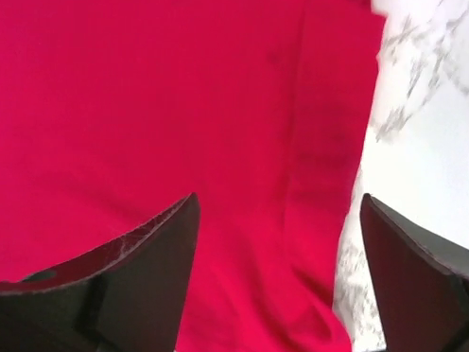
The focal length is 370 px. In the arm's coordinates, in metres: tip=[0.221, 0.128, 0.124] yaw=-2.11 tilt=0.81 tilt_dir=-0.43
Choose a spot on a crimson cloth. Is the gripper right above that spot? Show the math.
Crimson cloth: pixel (165, 63)
Spot straight below the gripper: (297, 176)
Gap right in the picture ≈ -0.093 m
Gap up in the picture ≈ 0.080 m
Picture right, in the arm's axes = (cos(yaw), sin(yaw)) = (cos(-2.11), sin(-2.11)) = (-0.513, -0.858)
Picture up, in the arm's axes = (-sin(yaw), cos(yaw)) = (0.858, -0.513)
Move = gap right × picture right + gap up × picture up = -0.093 × (-0.513, -0.858) + 0.080 × (0.858, -0.513) = (0.116, 0.039) m
Target = tip + move = (0.221, 0.128) + (0.116, 0.039) = (0.337, 0.167) m
Length of the move = √(0.116² + 0.039²) = 0.122 m
Lined up (within 0.02 m)? 0.122 ≥ 0.02, so no
